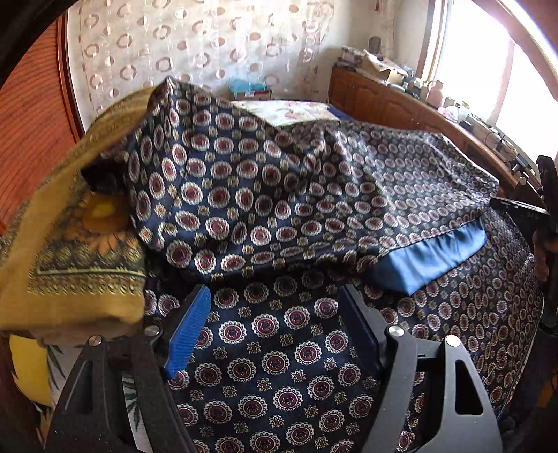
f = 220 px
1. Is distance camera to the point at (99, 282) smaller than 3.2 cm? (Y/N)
N
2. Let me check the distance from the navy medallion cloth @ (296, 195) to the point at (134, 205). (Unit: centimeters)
I get 12.9 cm.
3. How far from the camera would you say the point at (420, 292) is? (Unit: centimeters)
That's 14.0 cm.
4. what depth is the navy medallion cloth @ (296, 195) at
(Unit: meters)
Looks like 0.183 m.
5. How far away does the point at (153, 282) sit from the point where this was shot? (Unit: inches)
It's roughly 4.6 in from the lens.
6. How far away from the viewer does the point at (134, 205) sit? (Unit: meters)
Roughly 0.101 m from the viewpoint.
